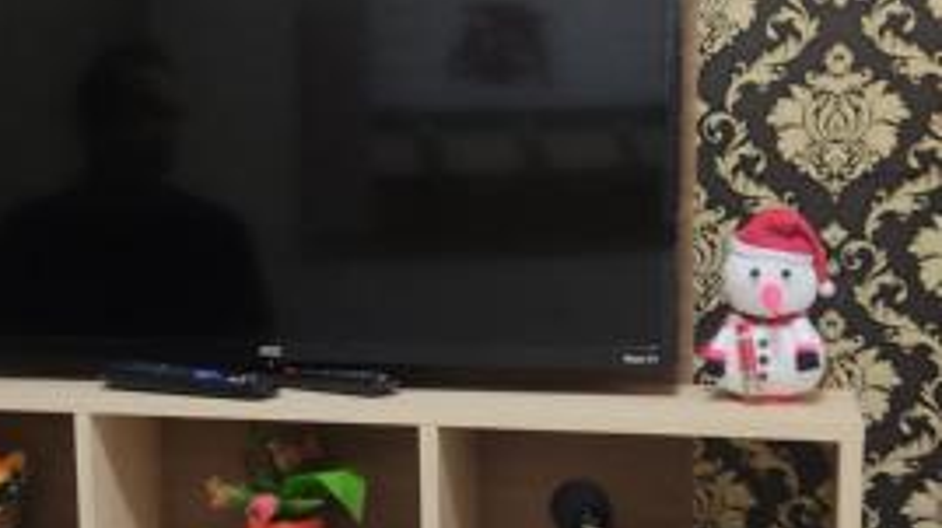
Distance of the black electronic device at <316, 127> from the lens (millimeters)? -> about 1624 millimeters
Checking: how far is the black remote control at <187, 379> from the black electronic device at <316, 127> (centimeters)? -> about 26.0 centimeters
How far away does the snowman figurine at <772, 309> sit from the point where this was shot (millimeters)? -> about 1491 millimeters
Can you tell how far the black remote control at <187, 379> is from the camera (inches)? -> about 63.8 inches
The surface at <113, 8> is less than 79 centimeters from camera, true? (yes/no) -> no
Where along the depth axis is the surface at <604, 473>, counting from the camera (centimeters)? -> about 165.9 centimeters
